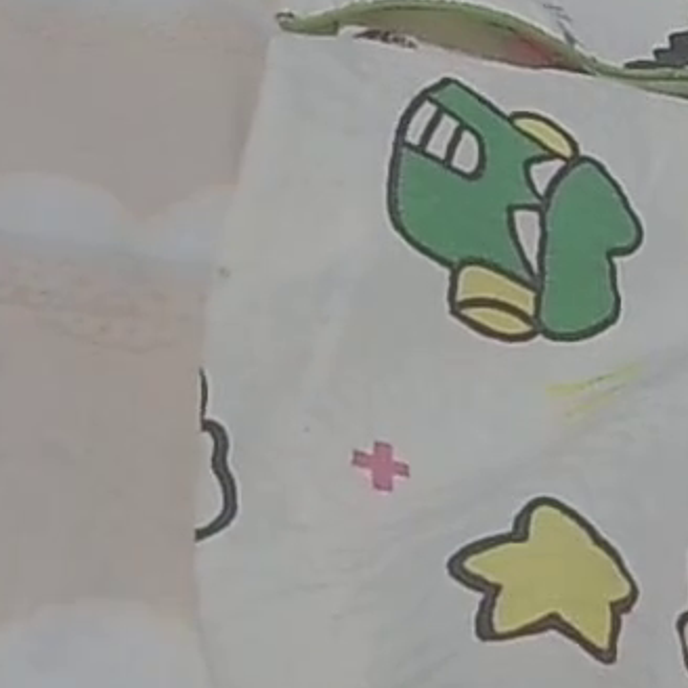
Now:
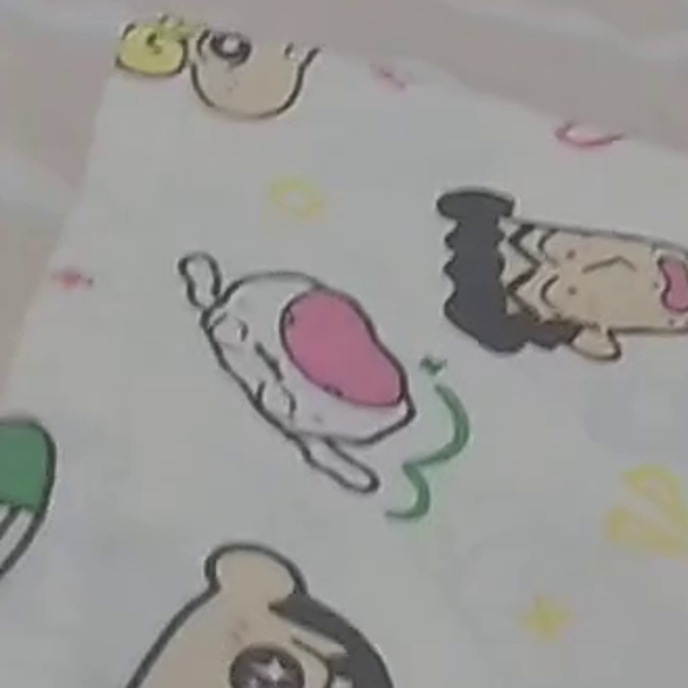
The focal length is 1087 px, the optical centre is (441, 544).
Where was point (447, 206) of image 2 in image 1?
out of view
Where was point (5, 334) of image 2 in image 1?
out of view
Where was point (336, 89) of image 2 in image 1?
out of view
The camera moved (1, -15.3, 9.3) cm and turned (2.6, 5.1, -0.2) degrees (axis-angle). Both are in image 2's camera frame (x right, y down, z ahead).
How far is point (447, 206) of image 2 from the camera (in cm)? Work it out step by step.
Same point in image 1: out of view, so can't triangulate
Estimated depth ≈ 22.8 cm
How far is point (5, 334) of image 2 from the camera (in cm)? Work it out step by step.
Same point in image 1: out of view, so can't triangulate
Estimated depth ≈ 18.5 cm
